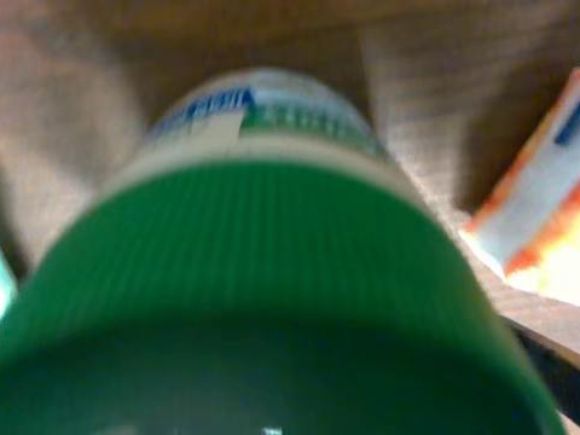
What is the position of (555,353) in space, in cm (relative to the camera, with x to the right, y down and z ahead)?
(4.9, 2.5, 7.4)

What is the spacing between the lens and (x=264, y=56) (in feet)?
0.324

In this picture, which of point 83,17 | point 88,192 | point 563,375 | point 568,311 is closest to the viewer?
point 563,375

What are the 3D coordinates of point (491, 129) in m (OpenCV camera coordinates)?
(0.056, -0.025, 0.111)

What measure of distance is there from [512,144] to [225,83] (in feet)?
0.270

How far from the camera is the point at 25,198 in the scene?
11.5 cm

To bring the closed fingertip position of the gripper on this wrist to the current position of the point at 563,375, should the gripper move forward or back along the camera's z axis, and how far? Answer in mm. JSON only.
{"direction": "back", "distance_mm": 24}

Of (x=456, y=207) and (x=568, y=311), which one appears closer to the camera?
(x=456, y=207)

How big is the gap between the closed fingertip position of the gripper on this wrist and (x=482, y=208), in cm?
7.4

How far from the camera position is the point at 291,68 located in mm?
101

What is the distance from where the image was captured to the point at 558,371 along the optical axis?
72 mm

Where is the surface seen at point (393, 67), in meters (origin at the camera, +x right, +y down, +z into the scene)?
(0.027, -0.039, 0.102)

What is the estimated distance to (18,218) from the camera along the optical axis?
11.8cm

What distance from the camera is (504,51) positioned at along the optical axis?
10.1cm

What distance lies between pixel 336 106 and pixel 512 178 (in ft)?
0.175

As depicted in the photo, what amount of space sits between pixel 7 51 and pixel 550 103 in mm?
143

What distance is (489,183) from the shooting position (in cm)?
11.9

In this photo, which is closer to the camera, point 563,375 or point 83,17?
point 563,375

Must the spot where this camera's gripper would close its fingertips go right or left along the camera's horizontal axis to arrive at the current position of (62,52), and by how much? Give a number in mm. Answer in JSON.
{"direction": "left", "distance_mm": 54}

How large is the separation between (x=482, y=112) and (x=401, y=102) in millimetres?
23

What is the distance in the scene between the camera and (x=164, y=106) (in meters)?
0.104

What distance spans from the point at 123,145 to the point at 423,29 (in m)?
0.085

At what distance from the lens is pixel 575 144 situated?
0.299 feet

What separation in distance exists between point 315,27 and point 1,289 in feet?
0.385

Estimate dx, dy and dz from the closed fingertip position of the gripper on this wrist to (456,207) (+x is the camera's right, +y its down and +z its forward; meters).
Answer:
(0.055, -0.038, 0.028)

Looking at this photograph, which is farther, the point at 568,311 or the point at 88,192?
the point at 568,311

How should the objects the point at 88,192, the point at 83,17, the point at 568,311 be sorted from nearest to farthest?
the point at 83,17, the point at 88,192, the point at 568,311
